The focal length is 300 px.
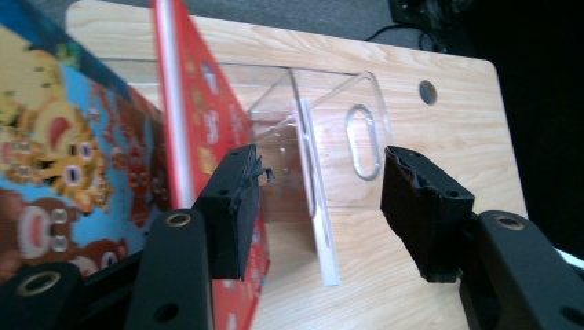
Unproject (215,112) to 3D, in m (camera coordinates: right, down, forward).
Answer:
(-0.046, -0.032, 0.179)

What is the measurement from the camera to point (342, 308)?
0.407m

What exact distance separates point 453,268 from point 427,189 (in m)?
0.023

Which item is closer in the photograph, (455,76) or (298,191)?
(298,191)

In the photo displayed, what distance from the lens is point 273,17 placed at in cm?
124.6

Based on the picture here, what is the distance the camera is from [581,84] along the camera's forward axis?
1.033 meters

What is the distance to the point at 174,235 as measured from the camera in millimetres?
66

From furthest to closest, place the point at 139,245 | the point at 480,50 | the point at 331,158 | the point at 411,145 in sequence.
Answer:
1. the point at 480,50
2. the point at 411,145
3. the point at 331,158
4. the point at 139,245

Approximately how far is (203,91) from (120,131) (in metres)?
0.057

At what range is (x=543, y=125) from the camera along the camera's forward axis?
112.5 centimetres

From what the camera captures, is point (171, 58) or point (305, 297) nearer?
point (171, 58)

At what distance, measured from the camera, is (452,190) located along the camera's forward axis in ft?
0.248

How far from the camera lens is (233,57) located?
1.293 feet

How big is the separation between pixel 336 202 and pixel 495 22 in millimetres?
1428

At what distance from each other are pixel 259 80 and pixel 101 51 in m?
0.186

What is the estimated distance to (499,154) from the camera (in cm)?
63.7

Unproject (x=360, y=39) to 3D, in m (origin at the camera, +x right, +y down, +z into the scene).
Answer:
(0.333, -0.613, 1.451)
